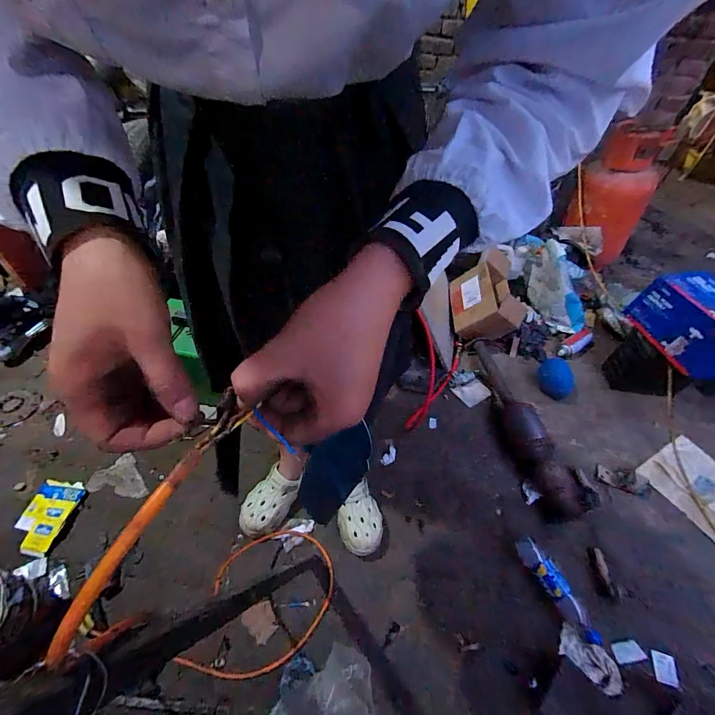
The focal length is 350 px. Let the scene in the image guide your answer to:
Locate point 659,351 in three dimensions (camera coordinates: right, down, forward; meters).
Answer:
(1.015, -0.021, 1.169)

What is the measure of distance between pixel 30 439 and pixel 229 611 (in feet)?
2.60

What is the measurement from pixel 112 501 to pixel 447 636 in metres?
0.92

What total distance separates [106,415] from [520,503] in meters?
1.10

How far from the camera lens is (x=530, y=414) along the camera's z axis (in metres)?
1.16

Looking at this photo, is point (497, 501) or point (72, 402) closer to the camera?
point (72, 402)

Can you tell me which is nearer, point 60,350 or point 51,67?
point 60,350

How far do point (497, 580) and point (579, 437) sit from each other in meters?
0.58

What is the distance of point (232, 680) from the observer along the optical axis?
0.72 m

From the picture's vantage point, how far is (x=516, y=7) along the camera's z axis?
0.662 feet

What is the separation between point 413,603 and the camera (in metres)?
0.85

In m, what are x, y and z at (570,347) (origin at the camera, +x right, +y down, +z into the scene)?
(0.861, -0.040, 1.404)

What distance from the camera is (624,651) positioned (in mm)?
809

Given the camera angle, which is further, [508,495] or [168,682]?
[508,495]

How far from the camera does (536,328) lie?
4.793 feet

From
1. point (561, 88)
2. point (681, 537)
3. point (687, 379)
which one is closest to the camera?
point (561, 88)

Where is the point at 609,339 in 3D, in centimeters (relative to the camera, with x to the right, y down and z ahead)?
(101.6, -7.5, 140.3)

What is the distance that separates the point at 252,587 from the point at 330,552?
7.87 inches

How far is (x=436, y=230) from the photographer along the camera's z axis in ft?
0.65

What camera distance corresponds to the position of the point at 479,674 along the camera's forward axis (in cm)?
75.8

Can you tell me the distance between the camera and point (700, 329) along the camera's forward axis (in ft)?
3.50

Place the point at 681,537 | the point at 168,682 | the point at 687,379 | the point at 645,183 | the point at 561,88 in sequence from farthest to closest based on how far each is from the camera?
1. the point at 645,183
2. the point at 687,379
3. the point at 681,537
4. the point at 168,682
5. the point at 561,88

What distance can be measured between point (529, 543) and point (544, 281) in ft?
3.22
